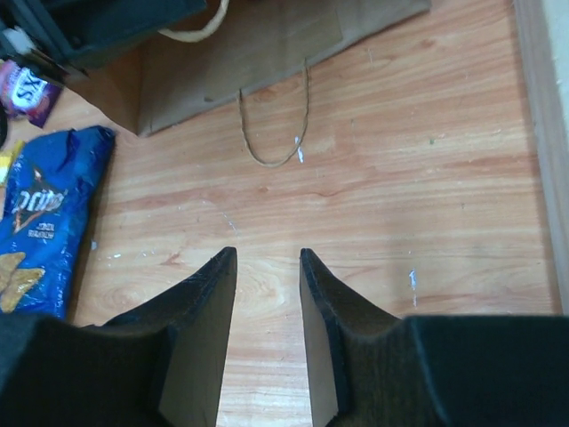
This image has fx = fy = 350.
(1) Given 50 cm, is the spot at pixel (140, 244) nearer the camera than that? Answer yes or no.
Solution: yes
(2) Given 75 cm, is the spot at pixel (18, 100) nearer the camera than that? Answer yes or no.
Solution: yes
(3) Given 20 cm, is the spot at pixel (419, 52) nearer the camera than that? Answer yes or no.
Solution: no
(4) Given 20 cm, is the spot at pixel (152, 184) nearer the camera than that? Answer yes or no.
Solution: no
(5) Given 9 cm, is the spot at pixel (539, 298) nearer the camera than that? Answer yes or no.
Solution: no
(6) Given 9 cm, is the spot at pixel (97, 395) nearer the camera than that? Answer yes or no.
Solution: yes
